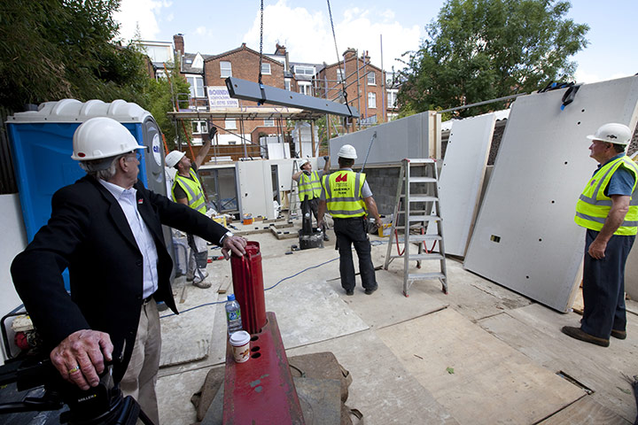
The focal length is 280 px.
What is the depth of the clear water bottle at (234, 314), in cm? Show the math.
Edge pixels: (231, 293), (234, 331)
Actual size ≈ 24.3 cm
Size in pixels = sqrt((234 - 231)^2 + (331 - 293)^2) = 38 px
Depth = focal length * actual size / size in pixels = 280 * 24.3 / 38 = 179.1 cm
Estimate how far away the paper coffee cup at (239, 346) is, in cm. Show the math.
Edge pixels: (240, 330), (238, 363)
Actual size ≈ 18.3 cm
Size in pixels = sqrt((240 - 238)^2 + (363 - 330)^2) = 33 px
Depth = focal length * actual size / size in pixels = 280 * 18.3 / 33 = 155.3 cm
